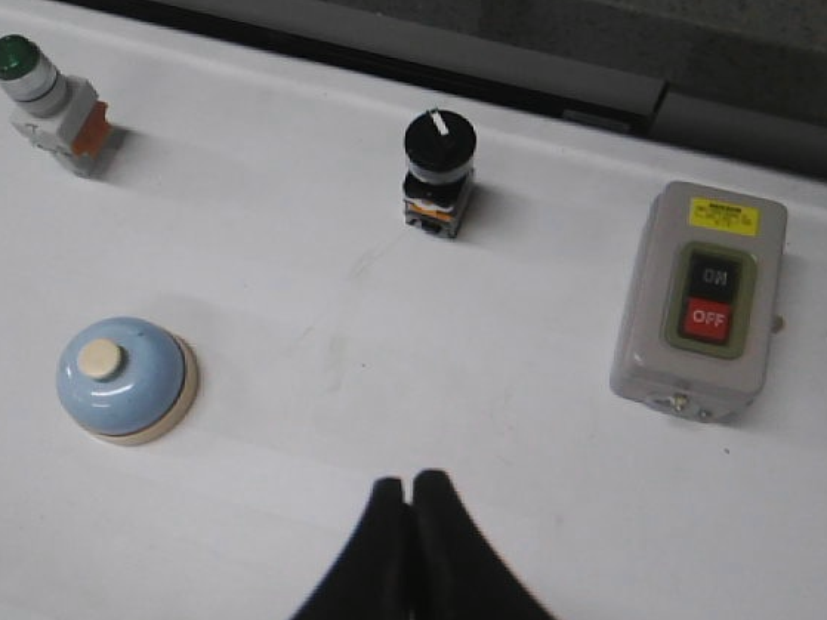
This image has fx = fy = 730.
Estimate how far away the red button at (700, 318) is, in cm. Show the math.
Physical span ≈ 2.0 cm
Edges: (684, 315), (730, 325)
Span in the image = √((730 - 684)² + (325 - 315)²) = 47 px
Depth = focal length · physical span / span in the image = 730 · 2.0 / 47 = 31.1 cm
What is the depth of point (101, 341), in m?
0.336
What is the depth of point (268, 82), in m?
0.439
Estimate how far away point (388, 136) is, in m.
0.423
